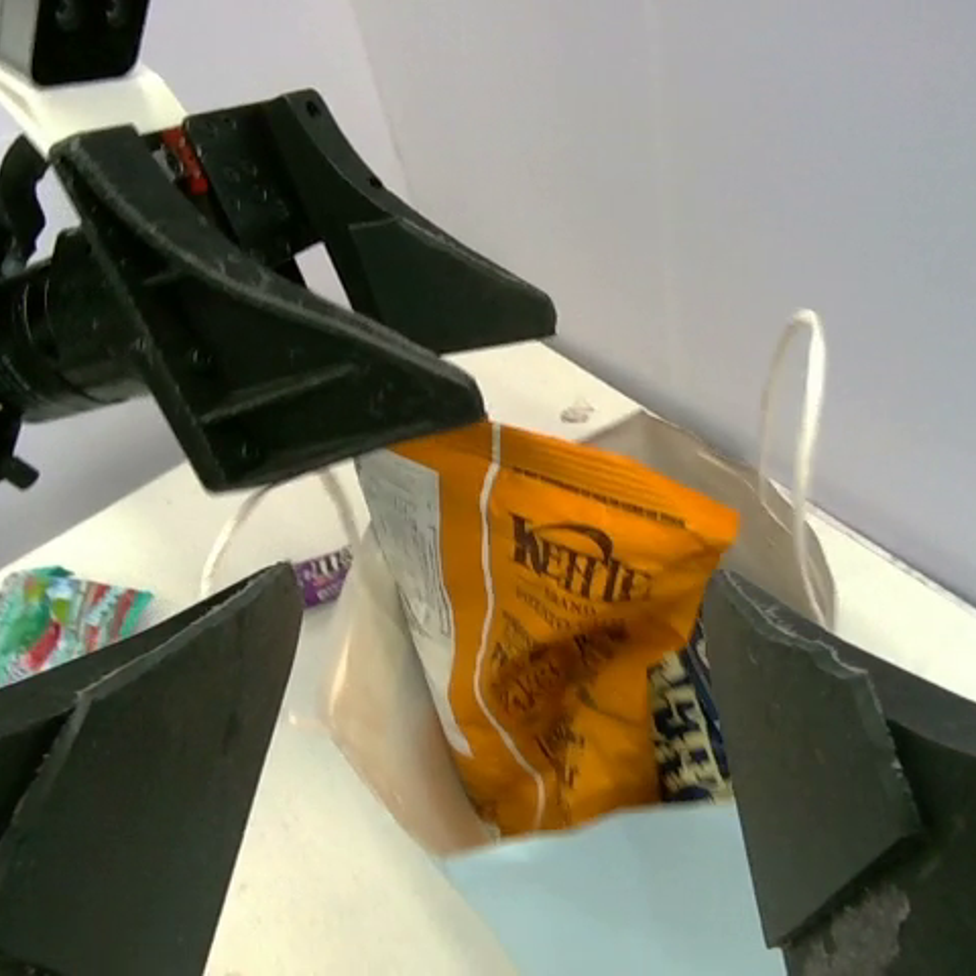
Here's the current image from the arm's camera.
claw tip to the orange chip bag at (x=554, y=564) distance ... 0.107 m.
